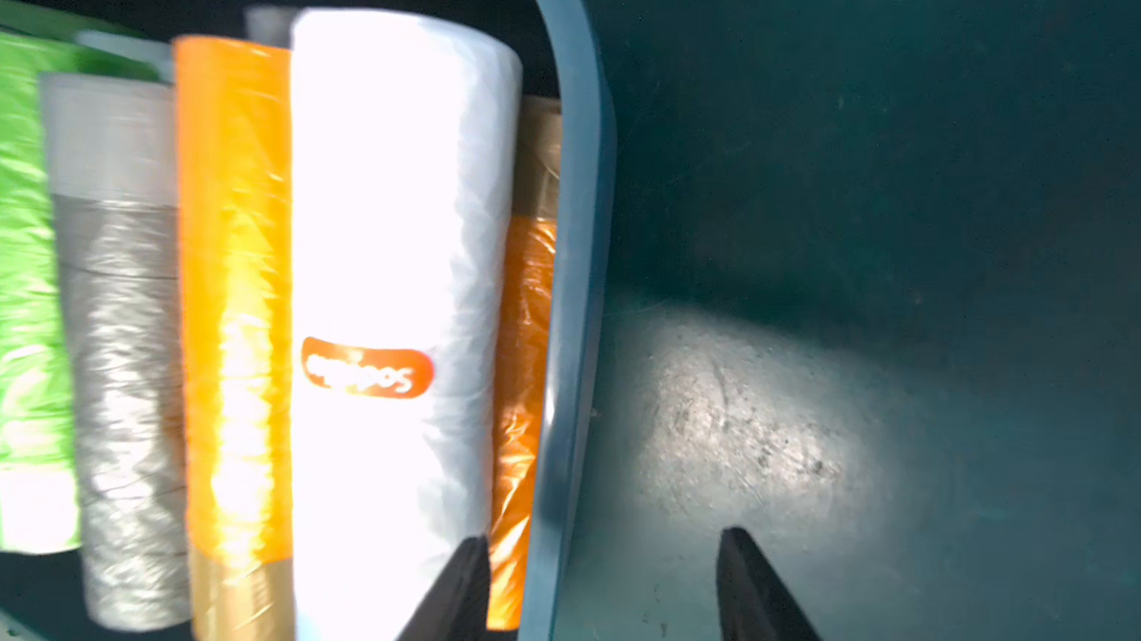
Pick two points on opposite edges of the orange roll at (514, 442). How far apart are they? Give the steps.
Physical size ≈ 12.3 cm
Opposite edges: (500, 630), (541, 99)
Size in pixels = sqrt((541 - 500)^2 + (630 - 99)^2) = 533 px
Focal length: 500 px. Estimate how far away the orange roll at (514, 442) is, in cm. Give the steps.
Depth = focal length * physical size / size in pixels = 500 * 12.3 / 533 = 11.5 cm
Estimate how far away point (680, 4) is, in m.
0.153
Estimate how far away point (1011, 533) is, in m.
0.147
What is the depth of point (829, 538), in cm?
16.4
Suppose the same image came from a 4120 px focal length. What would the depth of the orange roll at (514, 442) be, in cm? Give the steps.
Depth = focal length * physical size / size in pixels = 4120 * 12.3 / 533 = 95.1 cm
